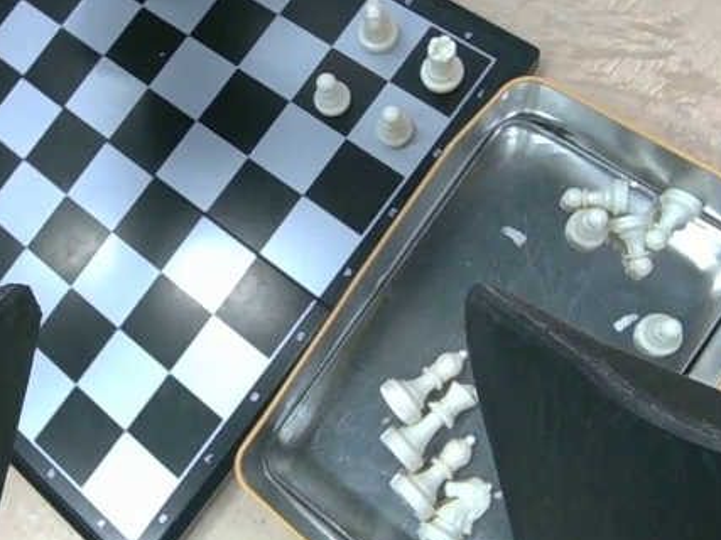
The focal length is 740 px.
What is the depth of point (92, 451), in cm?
31.8
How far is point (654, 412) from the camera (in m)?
0.082
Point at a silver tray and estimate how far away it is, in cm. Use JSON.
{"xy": [539, 145], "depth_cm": 31.1}
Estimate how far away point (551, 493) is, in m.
0.107
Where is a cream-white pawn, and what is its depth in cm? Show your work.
Position in the image: (414, 486)
Edges: (406, 502), (474, 439)
Size in pixels = sqrt((474 - 406)^2 + (502 - 439)^2) = 93 px
Real size: about 3.7 cm
Distance = focal length * real size / size in pixels = 740 * 3.7 / 93 = 29.4 cm
